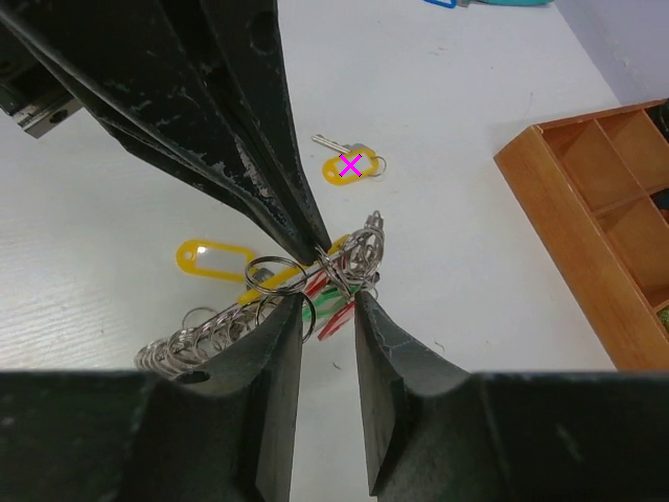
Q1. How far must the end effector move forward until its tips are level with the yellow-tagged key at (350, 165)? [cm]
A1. 16.9 cm

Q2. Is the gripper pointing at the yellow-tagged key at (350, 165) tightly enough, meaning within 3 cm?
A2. No

